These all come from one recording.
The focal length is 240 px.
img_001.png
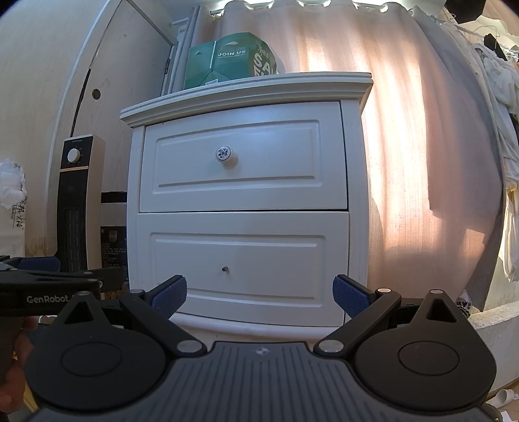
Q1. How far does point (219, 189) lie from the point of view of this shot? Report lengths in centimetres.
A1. Its depth is about 41.1 centimeters.

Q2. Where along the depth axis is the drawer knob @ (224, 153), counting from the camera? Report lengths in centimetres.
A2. Estimated at 38.8 centimeters.

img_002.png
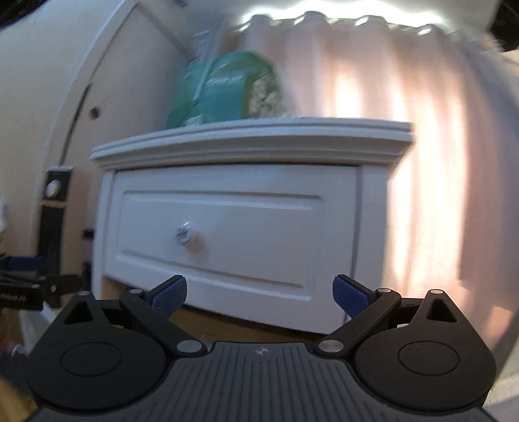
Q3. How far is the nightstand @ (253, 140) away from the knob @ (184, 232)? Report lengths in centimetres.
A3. Around 13.9 centimeters.

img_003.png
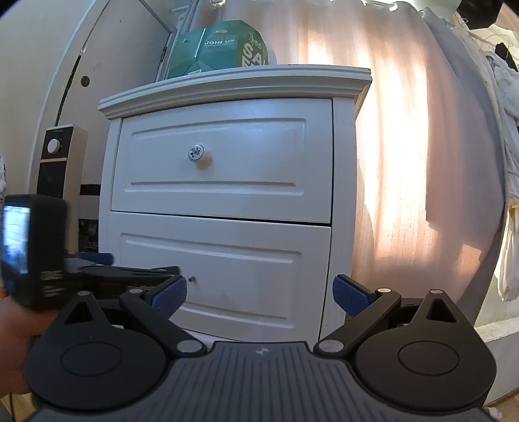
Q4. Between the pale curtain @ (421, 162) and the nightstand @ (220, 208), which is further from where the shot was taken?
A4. The pale curtain is farther.

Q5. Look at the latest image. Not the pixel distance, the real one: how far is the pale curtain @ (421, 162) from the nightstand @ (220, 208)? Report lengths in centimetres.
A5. It comes to 77.1 centimeters.

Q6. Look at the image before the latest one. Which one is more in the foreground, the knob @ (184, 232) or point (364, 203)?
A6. Looks like point (364, 203).

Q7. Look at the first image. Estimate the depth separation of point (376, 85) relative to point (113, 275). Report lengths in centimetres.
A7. My estimate is 61.4 centimeters.

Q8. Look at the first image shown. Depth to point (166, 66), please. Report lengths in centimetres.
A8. 105.4 centimeters from the camera.

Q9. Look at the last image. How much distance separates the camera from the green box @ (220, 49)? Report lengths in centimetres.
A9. It's about 39.5 centimeters away.

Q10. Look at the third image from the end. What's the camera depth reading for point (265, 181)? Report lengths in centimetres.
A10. Depth: 39.7 centimeters.

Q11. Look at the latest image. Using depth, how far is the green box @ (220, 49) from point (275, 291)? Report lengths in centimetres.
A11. Roughly 46.7 centimeters in a straight line.

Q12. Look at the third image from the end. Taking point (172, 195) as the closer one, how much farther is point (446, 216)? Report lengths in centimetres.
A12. 27.5 centimeters behind.

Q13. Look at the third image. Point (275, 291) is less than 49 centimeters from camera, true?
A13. yes

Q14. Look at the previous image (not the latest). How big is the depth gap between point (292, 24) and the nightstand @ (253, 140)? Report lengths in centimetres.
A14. Point (292, 24) sits 60.1 centimeters further back.

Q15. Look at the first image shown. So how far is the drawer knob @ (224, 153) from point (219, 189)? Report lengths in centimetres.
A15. Straight line: 6.4 centimeters.

